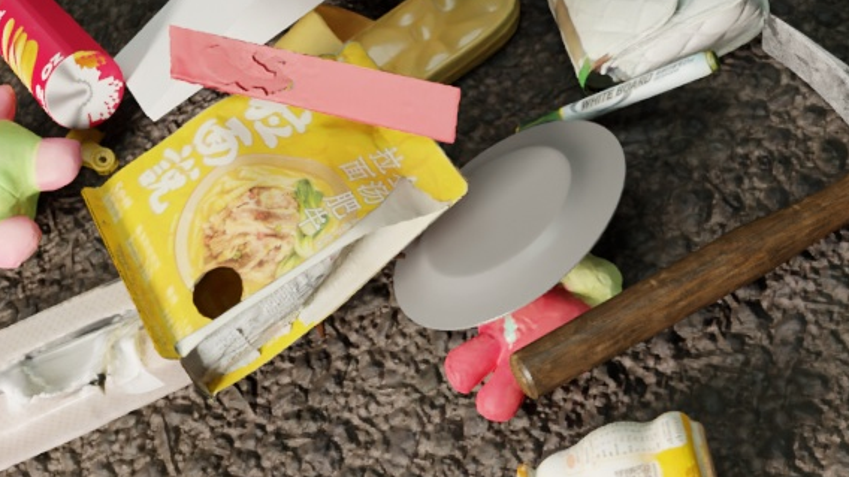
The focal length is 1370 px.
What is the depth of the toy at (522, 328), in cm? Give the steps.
Opposite edges: (607, 260), (477, 411)
True span parallel to the image plane ≈ 12.6 cm
Span in the image = √((607 - 477)² + (411 - 260)²) = 199 px
Distance = focal length × true span / span in the image = 1370 × 12.6 / 199 = 86.7 cm
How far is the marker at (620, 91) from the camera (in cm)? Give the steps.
Opposite edges: (524, 130), (714, 55)
True span parallel to the image plane ≈ 14.0 cm
Span in the image = √((714 - 524)² + (130 - 55)²) = 204 px
Distance = focal length × true span / span in the image = 1370 × 14.0 / 204 = 94.0 cm
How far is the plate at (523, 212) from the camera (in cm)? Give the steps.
Opposite edges: (413, 320), (606, 128)
True span parallel to the image plane ≈ 17.9 cm
Span in the image = √((606 - 413)² + (320 - 128)²) = 272 px
Distance = focal length × true span / span in the image = 1370 × 17.9 / 272 = 90.2 cm
